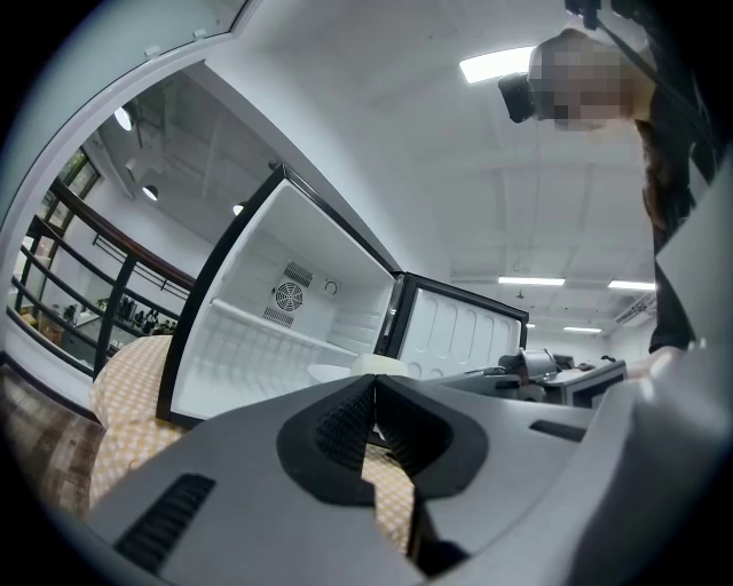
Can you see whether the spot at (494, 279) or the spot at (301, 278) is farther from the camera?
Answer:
My answer is the spot at (494, 279).
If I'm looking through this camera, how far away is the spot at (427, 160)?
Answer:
I'd say 2010 mm.
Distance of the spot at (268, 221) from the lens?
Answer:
It's 377 mm away.
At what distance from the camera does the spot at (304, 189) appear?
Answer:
285 mm.
